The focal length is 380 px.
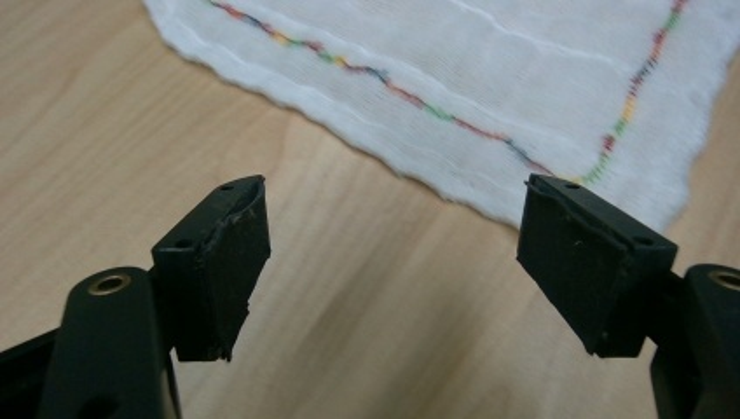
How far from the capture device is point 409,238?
5.34 inches

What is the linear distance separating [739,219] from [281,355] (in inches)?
6.54

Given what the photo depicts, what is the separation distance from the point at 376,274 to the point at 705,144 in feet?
0.459

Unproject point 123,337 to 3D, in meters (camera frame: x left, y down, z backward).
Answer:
(0.037, 0.020, -0.057)

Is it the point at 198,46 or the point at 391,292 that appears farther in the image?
the point at 198,46

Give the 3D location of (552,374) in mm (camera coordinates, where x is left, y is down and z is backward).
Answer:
(-57, 51, -116)

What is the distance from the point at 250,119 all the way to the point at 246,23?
6.0cm

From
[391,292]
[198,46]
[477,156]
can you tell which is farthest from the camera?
[198,46]

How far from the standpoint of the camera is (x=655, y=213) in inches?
5.35

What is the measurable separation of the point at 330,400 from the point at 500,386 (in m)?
0.052

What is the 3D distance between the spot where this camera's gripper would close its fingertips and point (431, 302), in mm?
30

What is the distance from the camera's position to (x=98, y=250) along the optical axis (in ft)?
0.454

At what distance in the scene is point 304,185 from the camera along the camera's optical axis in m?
0.146

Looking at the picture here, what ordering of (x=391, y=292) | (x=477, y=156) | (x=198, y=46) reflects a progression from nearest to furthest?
(x=391, y=292)
(x=477, y=156)
(x=198, y=46)

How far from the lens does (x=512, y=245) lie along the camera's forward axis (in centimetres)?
13.3

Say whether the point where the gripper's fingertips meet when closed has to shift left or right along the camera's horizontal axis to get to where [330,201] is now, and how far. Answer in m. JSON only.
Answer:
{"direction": "left", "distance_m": 0.025}

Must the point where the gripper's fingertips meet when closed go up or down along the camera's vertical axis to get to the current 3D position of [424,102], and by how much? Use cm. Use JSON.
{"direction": "up", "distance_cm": 5.2}

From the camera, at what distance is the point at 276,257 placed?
13.5 cm

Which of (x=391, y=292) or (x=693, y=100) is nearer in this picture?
(x=391, y=292)

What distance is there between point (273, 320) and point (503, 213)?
0.089 m

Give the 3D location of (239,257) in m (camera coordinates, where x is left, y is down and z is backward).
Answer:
(0.029, 0.011, -0.084)

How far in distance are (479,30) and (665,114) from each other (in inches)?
3.41

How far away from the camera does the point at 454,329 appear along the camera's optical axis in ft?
0.401

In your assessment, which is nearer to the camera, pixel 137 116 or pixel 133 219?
pixel 133 219

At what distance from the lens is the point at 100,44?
0.185 meters

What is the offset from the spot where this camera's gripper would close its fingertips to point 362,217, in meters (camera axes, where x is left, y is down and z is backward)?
(0.013, -0.004, -0.027)

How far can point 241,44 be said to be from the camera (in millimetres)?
180
